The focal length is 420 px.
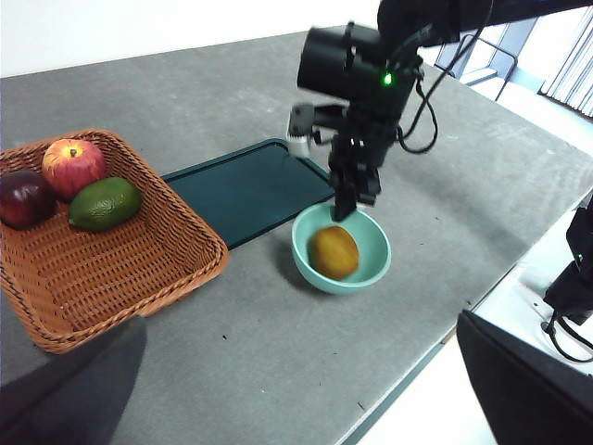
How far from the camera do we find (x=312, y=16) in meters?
1.132

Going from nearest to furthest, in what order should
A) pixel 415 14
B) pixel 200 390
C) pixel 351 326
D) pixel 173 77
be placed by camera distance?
pixel 415 14 < pixel 200 390 < pixel 351 326 < pixel 173 77

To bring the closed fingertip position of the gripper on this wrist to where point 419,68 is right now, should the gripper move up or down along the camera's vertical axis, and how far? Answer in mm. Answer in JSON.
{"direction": "up", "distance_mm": 182}

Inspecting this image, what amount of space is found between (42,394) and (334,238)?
43.3 centimetres

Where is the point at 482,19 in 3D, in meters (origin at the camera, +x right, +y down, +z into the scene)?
(0.158, -0.181, 0.374)

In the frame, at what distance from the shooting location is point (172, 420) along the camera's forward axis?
1.263 feet

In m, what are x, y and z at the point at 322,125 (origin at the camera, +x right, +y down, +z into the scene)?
(0.021, -0.108, 0.464)

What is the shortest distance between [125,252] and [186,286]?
126 millimetres

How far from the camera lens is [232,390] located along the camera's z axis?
0.414m

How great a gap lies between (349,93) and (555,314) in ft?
1.321

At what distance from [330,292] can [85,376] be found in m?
0.410

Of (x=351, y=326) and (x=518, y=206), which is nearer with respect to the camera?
(x=351, y=326)

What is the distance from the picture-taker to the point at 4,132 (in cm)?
62.1

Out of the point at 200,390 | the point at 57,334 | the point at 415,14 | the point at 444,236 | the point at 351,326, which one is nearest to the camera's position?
the point at 57,334

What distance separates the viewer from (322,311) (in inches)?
19.70

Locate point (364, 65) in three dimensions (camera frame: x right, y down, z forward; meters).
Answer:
(0.058, -0.151, 0.402)

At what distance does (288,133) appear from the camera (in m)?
0.455

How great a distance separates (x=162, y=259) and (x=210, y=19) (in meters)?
0.653

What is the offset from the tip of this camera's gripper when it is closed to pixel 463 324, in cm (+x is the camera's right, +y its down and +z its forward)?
(4.3, -0.2, -0.6)

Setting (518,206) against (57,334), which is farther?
(518,206)

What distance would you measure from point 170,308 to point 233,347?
0.084 metres

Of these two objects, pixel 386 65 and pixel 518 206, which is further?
pixel 518 206

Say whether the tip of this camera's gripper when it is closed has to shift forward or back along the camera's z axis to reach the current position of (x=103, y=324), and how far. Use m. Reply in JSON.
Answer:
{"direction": "forward", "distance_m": 0.251}

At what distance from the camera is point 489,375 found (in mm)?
103

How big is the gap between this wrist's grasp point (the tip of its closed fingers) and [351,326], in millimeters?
384

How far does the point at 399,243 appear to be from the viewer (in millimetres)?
610

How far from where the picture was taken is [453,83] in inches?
41.79
